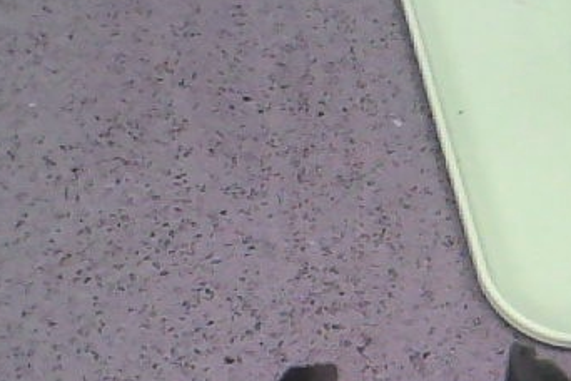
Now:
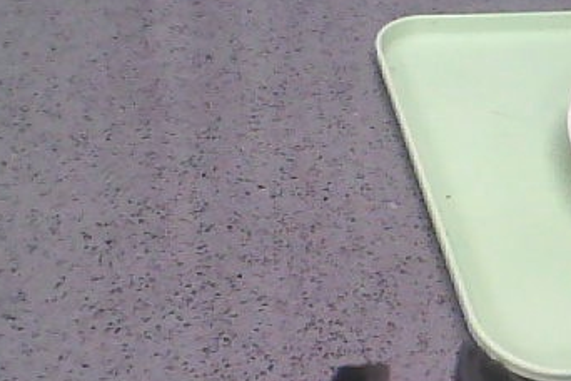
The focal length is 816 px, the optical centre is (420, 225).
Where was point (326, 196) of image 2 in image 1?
[321, 110]
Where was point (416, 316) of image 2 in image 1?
[420, 262]
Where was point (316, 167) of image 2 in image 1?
[310, 74]
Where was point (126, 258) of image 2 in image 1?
[94, 190]
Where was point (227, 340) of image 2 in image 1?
[210, 291]
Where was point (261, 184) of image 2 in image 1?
[247, 95]
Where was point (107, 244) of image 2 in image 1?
[73, 173]
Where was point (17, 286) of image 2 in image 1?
out of view
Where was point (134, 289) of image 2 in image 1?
[104, 229]
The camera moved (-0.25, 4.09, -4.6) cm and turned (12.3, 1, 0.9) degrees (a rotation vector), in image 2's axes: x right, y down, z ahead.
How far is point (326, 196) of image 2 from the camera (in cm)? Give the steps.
In image 1: (321, 110)
Lens distortion: small
Without the rotation = (321, 110) rotated by (-12.3, -1, -0.9) degrees = (307, 288)
Shift in y = 288 - 196 = 92 px
Pixels from centre = 288 - 225 = 63 px
Depth = (focal length * move down - pixels from centre * move ahead) / shift = (816 * 4.09 - 63 * (-4.6)) / 92 = (3337.44 - (-289.8)) / 92 = 3627.24 / 92 = 39.4 cm
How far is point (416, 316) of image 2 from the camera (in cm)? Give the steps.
In image 1: (420, 262)
Lens distortion: small
Without the rotation = (420, 262) rotated by (-12.3, -1, -0.9) degrees = (407, 442)
Shift in y = 442 - 316 = 126 px
Pixels from centre = 442 - 225 = 217 px
Depth = (focal length * move down - pixels from centre * move ahead) / shift = (816 * 4.09 - 217 * (-4.6)) / 126 = (3337.44 - (-998.2)) / 126 = 4335.64 / 126 = 34.4 cm
